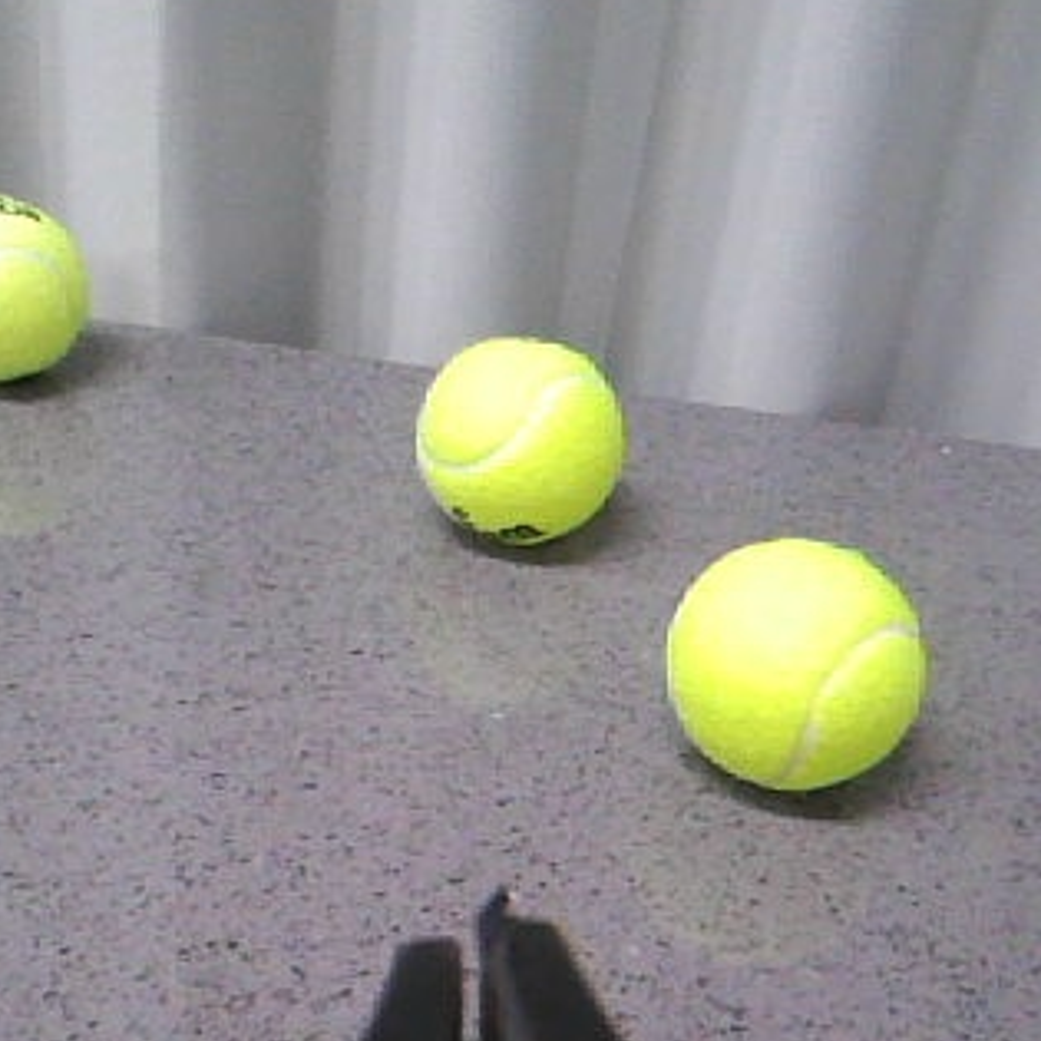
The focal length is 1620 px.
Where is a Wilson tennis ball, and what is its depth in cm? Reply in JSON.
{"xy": [517, 421], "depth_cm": 50.4}
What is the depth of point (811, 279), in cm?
62.8
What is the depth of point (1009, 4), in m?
0.59
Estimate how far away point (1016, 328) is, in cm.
65.0
